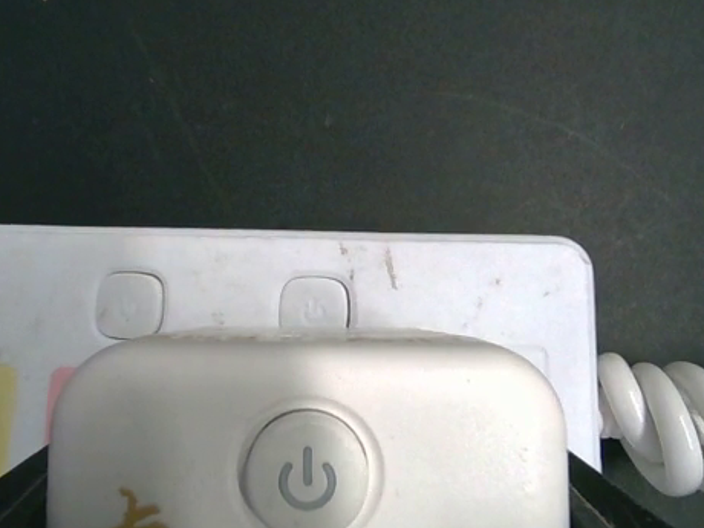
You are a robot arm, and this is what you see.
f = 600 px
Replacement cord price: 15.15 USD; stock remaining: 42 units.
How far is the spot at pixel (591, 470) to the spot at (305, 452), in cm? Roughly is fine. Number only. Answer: 4
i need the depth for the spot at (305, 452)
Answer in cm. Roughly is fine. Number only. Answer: 7
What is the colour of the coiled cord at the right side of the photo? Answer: White
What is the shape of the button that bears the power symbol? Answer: Round
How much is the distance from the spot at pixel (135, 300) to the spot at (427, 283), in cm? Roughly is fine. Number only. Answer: 7
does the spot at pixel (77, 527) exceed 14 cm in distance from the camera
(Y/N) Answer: N
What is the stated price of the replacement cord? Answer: 15.15 USD
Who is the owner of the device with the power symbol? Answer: The photo does not show who owns the device, so I cannot tell.
